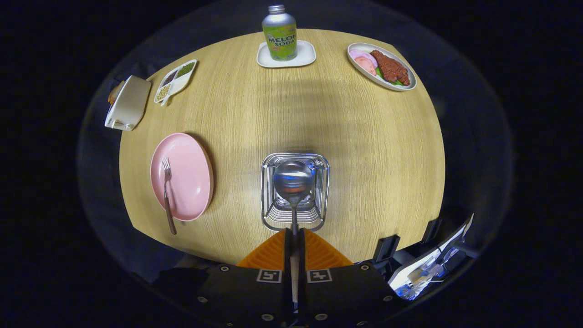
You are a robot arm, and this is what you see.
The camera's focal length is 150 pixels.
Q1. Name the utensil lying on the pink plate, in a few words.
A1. a fork

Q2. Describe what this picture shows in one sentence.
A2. A fisheye view from a gripper shows a light wooden table with several dishes, some food, a green-labelled bottle and a metal tray on it.

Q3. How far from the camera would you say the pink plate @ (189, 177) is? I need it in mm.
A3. 265

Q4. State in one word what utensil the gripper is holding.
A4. ladle

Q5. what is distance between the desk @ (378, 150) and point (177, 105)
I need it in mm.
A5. 496

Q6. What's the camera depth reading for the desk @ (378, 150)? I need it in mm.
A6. 259

